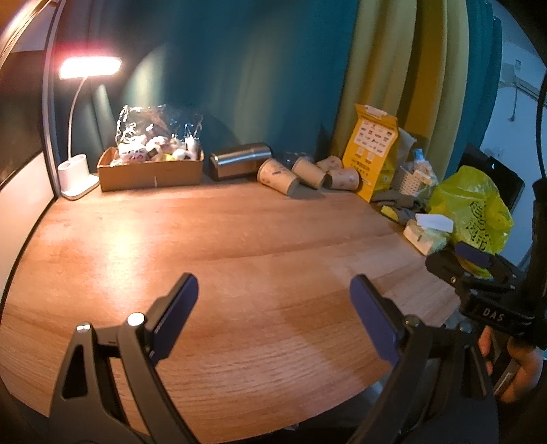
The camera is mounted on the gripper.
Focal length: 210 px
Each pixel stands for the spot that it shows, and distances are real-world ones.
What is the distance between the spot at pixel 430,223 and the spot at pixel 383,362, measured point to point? About 35.4 cm, straight-line.
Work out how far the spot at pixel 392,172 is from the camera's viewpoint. 53.5 cm or so.
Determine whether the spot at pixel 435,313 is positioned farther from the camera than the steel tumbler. No
